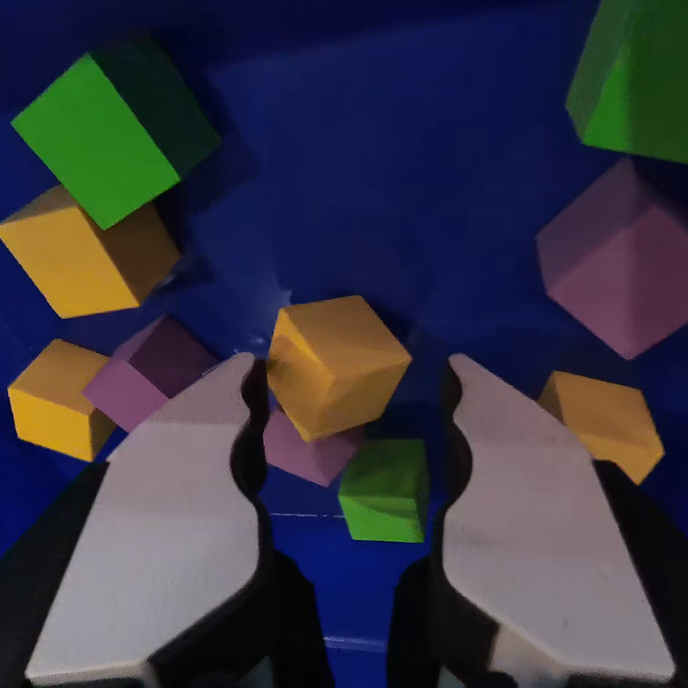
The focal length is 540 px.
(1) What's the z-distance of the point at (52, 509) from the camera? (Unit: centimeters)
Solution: 8.1 cm
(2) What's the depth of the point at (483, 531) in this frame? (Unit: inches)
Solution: 3.0 in
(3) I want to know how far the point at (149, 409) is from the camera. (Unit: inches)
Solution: 6.1 in
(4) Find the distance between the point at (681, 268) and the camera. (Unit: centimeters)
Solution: 10.1 cm
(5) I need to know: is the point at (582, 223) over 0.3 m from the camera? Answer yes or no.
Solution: no
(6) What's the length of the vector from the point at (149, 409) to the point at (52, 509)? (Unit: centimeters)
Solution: 7.5 cm
